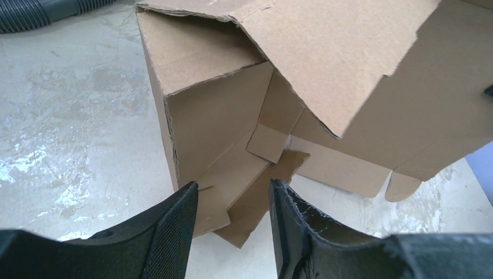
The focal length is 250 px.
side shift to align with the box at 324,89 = 38 millimetres right
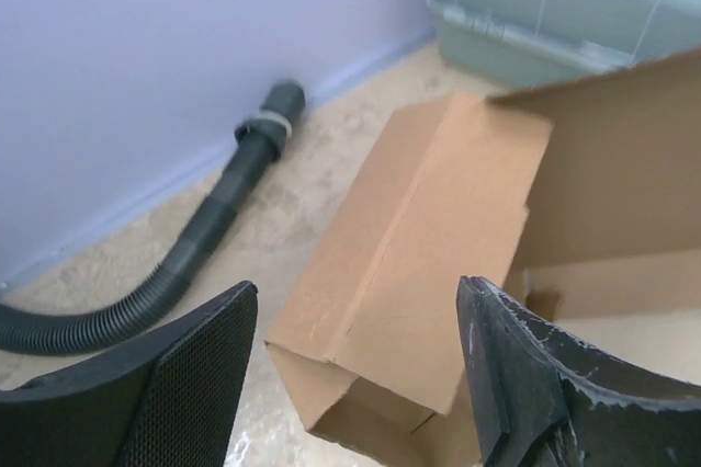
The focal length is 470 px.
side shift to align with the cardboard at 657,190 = 228 millimetres right
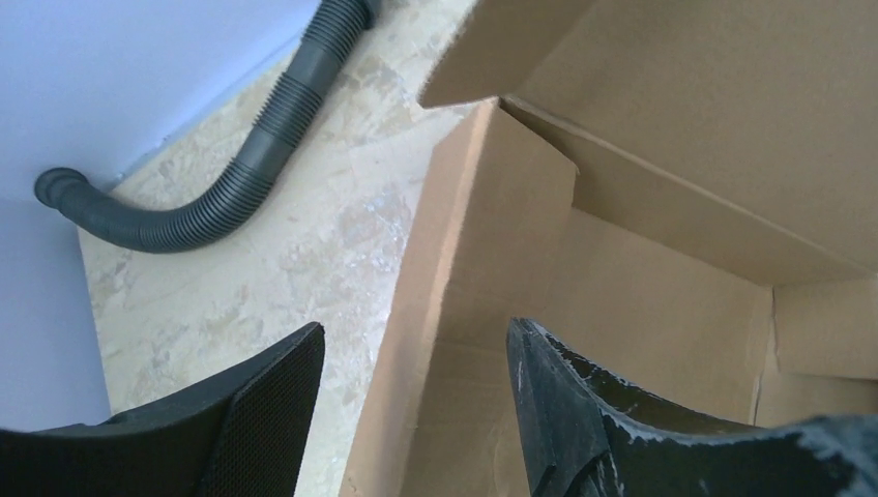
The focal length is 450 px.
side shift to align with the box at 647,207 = 109 millimetres right
